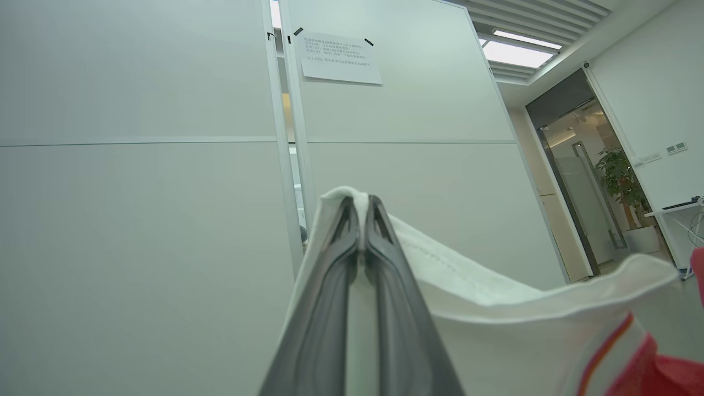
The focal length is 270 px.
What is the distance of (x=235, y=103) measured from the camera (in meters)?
0.797

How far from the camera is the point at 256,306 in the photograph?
2.116ft

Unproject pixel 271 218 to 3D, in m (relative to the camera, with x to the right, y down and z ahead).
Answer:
(-0.222, 0.081, 0.729)

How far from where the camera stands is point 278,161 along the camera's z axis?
2.594 feet

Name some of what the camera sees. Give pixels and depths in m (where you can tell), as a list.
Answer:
- paper notice (339, 58): 1.028 m
- garment (512, 325)
- wall panel (137, 219): 0.603 m

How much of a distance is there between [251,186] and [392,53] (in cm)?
85.4

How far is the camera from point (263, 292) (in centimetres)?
66.1

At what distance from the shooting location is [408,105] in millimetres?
1094

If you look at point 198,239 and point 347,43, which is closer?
point 198,239

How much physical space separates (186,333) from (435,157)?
0.952 meters

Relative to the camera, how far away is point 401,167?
0.971 meters

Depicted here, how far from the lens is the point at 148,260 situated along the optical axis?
58.6cm

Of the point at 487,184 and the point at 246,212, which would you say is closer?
the point at 246,212

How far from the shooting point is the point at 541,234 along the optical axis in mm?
1136

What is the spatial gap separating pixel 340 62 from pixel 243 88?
0.389 metres

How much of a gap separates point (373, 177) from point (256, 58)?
21.81 inches

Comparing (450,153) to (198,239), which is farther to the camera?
(450,153)

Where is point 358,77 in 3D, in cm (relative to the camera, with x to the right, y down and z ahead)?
(2.3, -43.0, 103.5)
